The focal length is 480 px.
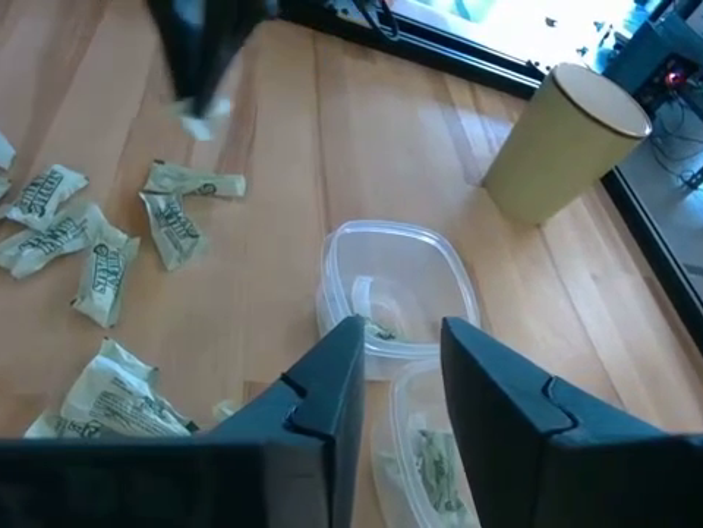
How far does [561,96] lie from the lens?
0.363 metres

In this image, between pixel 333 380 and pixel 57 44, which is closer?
pixel 333 380

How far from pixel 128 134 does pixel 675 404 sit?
0.453 meters

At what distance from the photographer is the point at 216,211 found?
0.316 meters

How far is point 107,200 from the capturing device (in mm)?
291

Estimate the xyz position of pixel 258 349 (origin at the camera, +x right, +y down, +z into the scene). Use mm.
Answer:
(-51, 47, 268)

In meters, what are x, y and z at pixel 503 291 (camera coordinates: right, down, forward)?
(0.119, 0.021, 0.371)

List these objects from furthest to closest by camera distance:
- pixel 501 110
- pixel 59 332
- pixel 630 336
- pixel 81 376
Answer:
pixel 501 110, pixel 630 336, pixel 59 332, pixel 81 376

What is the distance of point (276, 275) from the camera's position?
0.302 metres

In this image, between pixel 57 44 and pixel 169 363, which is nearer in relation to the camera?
pixel 169 363

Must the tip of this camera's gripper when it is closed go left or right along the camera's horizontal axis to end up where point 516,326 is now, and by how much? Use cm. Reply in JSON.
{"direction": "right", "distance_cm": 10.9}

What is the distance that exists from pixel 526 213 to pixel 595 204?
0.434 ft

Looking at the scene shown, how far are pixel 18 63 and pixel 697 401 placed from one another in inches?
22.28

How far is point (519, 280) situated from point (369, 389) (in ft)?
0.583

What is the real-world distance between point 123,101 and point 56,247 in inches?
5.60

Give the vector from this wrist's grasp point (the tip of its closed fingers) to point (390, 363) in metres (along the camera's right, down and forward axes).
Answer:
(0.005, 0.030, 0.124)

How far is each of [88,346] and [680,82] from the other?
3.725 metres

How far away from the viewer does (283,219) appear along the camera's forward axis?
1.093ft

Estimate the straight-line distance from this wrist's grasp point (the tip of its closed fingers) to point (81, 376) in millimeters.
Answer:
169

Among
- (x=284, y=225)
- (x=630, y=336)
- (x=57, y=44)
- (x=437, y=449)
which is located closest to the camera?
(x=437, y=449)

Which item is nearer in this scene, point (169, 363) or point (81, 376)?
point (81, 376)

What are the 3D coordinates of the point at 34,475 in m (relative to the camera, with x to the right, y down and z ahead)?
(-0.023, 0.015, 0.035)

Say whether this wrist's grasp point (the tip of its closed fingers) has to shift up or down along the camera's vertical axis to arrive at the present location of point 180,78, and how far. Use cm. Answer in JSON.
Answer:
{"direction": "up", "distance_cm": 12.0}

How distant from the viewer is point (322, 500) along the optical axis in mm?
51

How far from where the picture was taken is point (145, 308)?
258 millimetres

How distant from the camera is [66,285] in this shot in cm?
25.1

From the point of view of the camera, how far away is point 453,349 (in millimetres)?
97
